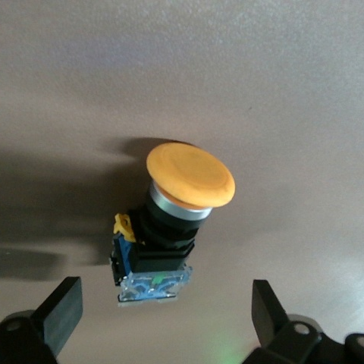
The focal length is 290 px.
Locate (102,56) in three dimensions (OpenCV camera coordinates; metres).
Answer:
(-0.028, -0.044, 0.103)

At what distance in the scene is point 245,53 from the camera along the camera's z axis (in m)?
0.119

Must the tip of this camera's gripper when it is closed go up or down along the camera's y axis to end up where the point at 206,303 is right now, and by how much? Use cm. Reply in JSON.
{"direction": "down", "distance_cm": 3.4}

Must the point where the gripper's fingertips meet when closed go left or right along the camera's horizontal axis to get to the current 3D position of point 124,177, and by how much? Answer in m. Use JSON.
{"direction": "left", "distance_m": 0.018}

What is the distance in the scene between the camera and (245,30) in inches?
4.48

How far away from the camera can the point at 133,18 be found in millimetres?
99

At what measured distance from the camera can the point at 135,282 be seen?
13.9 centimetres

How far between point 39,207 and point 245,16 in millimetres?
116

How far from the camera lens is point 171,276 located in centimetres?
14.4

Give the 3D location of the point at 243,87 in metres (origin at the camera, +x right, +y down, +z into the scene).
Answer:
(0.027, -0.041, 0.129)

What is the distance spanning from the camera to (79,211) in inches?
5.47

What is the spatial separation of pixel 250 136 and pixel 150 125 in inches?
2.06

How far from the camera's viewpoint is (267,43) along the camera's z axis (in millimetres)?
120

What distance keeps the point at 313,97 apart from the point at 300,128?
0.017 m

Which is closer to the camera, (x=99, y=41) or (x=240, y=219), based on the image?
(x=99, y=41)

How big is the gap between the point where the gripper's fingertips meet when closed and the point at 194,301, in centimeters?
7.1

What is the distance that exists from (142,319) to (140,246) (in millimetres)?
116

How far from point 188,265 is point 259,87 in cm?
12.0

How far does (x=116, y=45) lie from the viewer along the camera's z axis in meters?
0.102

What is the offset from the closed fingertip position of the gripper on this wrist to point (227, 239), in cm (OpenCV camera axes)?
(3.8, -2.6, 2.9)

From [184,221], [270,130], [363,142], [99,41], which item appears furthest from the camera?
[363,142]

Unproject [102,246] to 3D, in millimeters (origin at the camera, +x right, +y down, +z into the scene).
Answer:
(-43, 35, 158)

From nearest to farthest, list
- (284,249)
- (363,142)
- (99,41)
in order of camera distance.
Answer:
(99,41), (363,142), (284,249)

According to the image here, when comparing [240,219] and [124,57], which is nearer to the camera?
[124,57]

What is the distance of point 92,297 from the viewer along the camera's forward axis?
0.181 metres

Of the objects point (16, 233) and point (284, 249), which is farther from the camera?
point (284, 249)

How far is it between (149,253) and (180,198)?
34mm
